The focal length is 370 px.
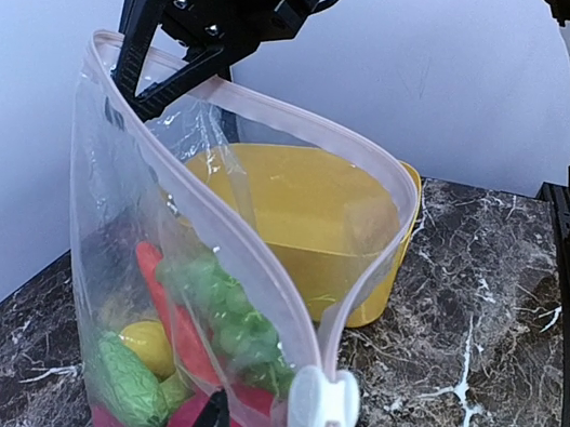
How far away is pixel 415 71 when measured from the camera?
2.091 feet

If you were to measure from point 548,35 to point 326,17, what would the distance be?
1.402 feet

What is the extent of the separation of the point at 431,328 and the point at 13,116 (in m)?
0.63

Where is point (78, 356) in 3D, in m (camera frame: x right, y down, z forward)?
(-0.239, 0.168, 0.364)

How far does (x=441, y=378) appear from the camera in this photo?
1.039ft

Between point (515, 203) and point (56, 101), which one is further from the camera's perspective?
point (515, 203)

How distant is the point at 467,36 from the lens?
0.55m

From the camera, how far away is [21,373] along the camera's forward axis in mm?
335

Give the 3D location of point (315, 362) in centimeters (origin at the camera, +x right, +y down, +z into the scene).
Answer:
(0.7, 3.1, 7.3)

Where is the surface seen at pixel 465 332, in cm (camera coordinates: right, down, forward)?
(19.8, 12.9, 35.9)

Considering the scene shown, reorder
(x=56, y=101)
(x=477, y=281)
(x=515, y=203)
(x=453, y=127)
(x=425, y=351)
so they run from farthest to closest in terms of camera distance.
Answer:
(x=453, y=127)
(x=515, y=203)
(x=56, y=101)
(x=477, y=281)
(x=425, y=351)

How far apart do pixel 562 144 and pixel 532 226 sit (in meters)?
0.20

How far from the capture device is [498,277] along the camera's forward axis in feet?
1.38

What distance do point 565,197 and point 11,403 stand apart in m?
0.90

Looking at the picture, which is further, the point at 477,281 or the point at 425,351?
the point at 477,281

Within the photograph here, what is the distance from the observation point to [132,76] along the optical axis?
0.485ft

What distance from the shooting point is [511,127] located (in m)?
0.59

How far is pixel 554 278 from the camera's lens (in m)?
0.40

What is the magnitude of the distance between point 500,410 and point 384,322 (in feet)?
0.53

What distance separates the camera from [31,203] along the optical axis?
0.50m

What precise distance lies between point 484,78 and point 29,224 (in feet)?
2.69

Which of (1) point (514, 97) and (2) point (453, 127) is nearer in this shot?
(1) point (514, 97)

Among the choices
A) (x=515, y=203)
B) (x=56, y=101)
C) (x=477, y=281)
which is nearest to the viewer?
(x=477, y=281)
